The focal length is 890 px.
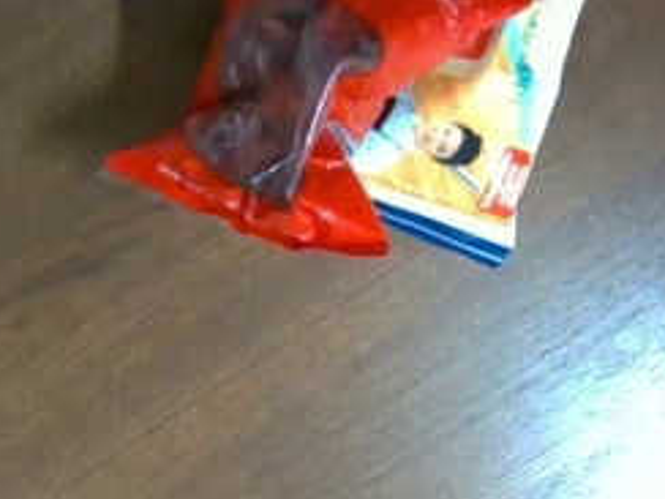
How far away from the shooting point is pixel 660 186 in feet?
1.373

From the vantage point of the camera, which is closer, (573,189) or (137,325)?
(137,325)

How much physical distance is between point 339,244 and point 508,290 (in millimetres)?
120

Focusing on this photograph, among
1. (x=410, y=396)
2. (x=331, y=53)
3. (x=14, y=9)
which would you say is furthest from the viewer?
(x=410, y=396)

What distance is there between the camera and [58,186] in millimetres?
376

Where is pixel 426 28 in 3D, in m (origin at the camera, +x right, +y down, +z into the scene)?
(0.030, -0.074, 0.318)

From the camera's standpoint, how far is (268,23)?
1.050ft

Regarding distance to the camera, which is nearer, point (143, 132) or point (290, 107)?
point (290, 107)

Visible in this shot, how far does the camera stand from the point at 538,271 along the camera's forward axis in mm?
412

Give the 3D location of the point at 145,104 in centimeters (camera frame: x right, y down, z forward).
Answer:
(-8.1, -6.3, 38.1)

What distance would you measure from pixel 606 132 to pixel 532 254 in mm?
60

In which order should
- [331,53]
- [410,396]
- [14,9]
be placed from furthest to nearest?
[410,396]
[14,9]
[331,53]

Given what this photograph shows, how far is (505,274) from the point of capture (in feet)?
1.344

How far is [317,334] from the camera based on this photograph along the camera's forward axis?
15.64 inches

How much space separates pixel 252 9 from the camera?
1.066 ft

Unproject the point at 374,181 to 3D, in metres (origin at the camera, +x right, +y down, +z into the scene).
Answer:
(0.015, -0.027, 0.375)

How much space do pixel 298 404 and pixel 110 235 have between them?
11.3cm

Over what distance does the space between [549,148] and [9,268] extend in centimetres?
24.0

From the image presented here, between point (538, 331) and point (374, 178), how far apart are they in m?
0.105

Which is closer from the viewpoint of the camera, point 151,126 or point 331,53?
point 331,53

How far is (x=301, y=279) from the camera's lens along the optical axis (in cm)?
39.5

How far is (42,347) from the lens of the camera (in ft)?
1.240

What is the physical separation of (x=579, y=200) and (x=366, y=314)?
4.05 inches
